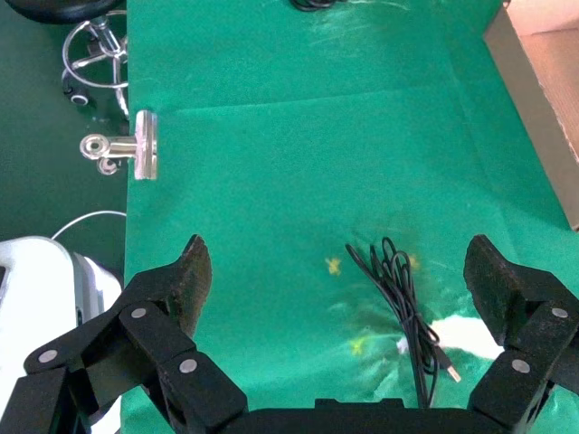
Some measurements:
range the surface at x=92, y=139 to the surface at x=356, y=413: 37.8 centimetres
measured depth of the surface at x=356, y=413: 6.8 centimetres
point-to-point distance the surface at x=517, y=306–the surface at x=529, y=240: 28.1 centimetres
